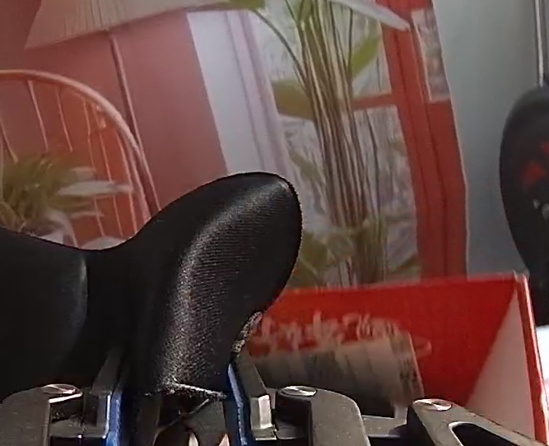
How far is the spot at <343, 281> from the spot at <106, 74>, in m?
0.503 m
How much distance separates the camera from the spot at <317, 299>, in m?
0.397 m
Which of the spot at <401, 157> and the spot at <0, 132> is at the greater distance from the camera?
the spot at <401, 157>
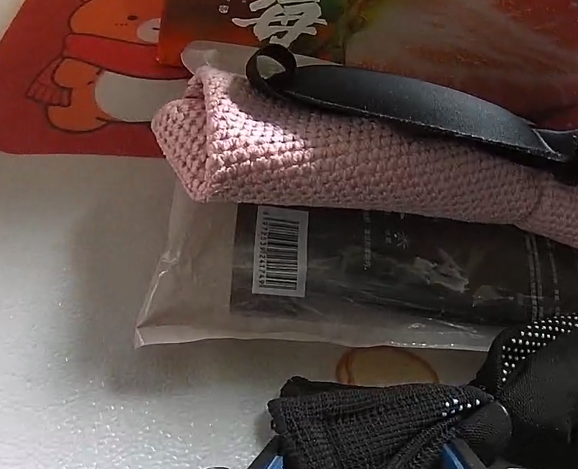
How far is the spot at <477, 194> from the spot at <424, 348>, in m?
0.064 m
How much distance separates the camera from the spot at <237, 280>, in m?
0.176 m
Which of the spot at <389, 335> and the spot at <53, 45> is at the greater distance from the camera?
the spot at <53, 45>
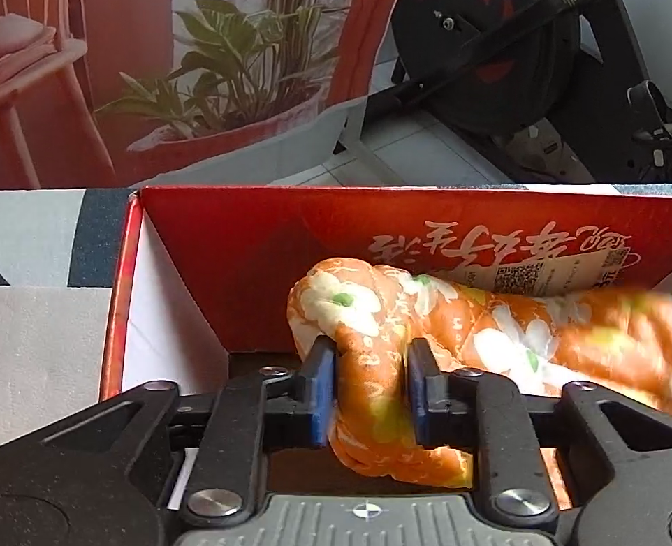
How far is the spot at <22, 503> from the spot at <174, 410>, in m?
0.041 m
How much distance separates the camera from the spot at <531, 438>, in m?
0.077 m
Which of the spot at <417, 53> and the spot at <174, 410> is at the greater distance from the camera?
the spot at <417, 53>
